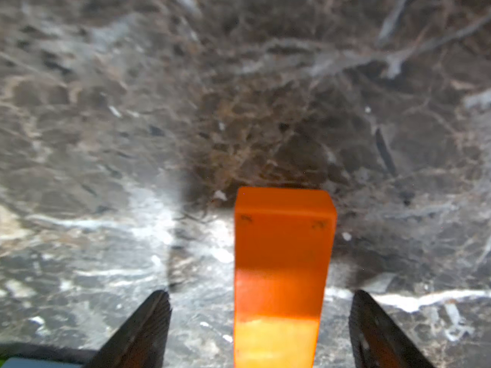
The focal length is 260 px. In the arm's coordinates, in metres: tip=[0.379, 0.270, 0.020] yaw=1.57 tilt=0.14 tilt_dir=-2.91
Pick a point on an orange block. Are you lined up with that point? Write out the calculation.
Orange block: pixel (282, 268)
Where the gripper would land: (258, 300)
Gap right in the picture ≈ 0.007 m
Gap up in the picture ≈ 0.023 m
Picture right, in the arm's axes = (cos(yaw), sin(yaw)) = (cos(1.57), sin(1.57)) = (0.001, 1.000)
Picture up, in the arm's axes = (-sin(yaw), cos(yaw)) = (-1.000, 0.001)
Move = gap right × picture right + gap up × picture up = 0.007 × (0.001, 1.000) + 0.023 × (-1.000, 0.001) = (-0.023, 0.007) m
New position = tip + move = (0.379, 0.270) + (-0.023, 0.007) = (0.356, 0.277) m
Distance to move = √((-0.023)² + 0.007²) = 0.024 m
Lined up (within 0.02 m)? 0.024 ≥ 0.02, so no
